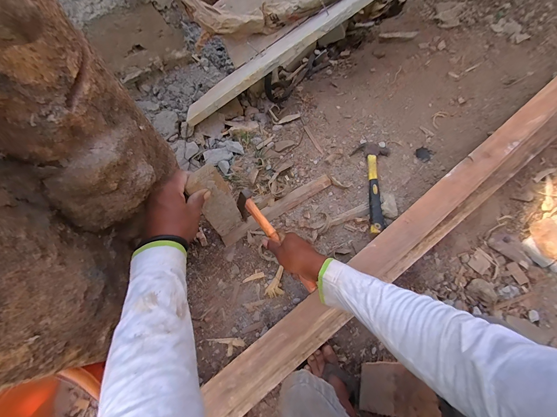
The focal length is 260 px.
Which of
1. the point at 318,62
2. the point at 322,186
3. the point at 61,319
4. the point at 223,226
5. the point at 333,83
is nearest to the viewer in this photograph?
the point at 61,319

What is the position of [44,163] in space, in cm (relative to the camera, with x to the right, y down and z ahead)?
(-22.1, -4.3, 24.9)

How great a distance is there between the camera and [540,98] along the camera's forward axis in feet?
2.27

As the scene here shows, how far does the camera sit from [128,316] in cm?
27.9

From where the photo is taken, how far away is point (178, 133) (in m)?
0.72

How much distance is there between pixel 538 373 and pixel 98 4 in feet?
2.98

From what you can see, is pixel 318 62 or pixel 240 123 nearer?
pixel 240 123

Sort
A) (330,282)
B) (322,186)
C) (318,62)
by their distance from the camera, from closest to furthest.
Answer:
(330,282) → (322,186) → (318,62)

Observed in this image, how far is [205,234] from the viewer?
65.2 centimetres

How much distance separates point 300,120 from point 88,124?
60.4 cm

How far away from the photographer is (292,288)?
630mm

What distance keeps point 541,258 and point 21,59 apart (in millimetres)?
1088

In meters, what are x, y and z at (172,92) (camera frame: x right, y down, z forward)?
(-0.307, -0.338, 0.766)

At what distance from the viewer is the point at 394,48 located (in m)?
0.89

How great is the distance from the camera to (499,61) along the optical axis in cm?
84.6

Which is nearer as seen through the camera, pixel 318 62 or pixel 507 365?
pixel 507 365

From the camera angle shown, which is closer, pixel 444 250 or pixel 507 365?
pixel 507 365

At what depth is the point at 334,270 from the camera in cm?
43.1

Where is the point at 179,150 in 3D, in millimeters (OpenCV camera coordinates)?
(-259, -151, 689)

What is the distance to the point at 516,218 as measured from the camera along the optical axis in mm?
751

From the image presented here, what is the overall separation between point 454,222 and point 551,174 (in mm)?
453

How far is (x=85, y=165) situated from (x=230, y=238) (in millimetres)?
400
